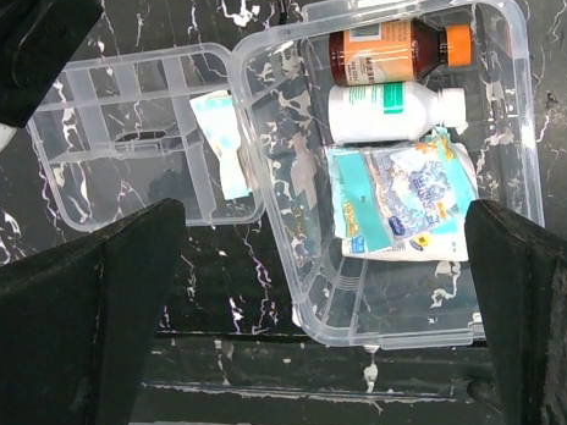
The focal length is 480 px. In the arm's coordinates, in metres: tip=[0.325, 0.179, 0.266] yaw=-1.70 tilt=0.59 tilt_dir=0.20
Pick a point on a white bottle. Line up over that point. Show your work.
White bottle: at (400, 111)
Going straight down, the gripper lands at: (395, 83)
Gap right in the image ≈ 0.004 m
Gap up in the image ≈ -0.019 m
Image right, in the arm's axes = (cos(yaw), sin(yaw)) = (cos(-1.70), sin(-1.70)) = (-0.129, -0.992)
Image up, in the arm's axes = (-sin(yaw), cos(yaw)) = (0.992, -0.129)
Move = gap right · image right + gap up · image up = 0.004 · (-0.129, -0.992) + (-0.019) · (0.992, -0.129) = (-0.019, -0.002) m
Goal = tip + move = (0.325, 0.179) + (-0.019, -0.002) = (0.306, 0.177) m
Length of the move = √((-0.019)² + (-0.002)²) = 0.019 m
Lined up before moving (within 0.02 m)? 0.019 < 0.02, so yes
